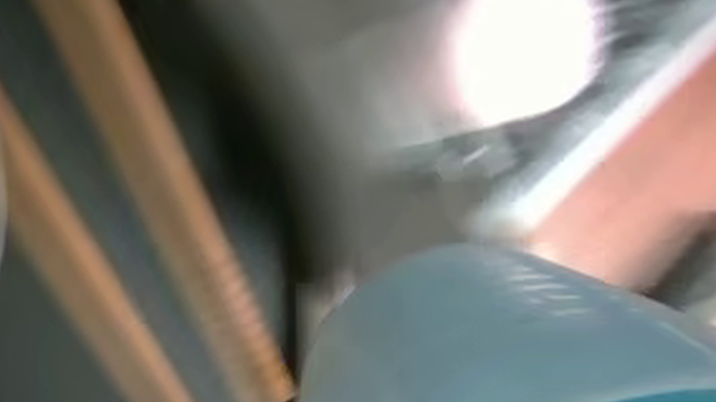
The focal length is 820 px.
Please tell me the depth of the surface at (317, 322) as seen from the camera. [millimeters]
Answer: about 367 millimeters
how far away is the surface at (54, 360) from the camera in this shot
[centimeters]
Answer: about 29.9 centimeters
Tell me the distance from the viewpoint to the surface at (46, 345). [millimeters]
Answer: about 297 millimeters
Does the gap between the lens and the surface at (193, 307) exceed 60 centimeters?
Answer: no
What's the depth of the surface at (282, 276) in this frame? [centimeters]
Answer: about 36.1 centimeters
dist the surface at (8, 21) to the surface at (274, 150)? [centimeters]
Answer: about 11.9 centimeters
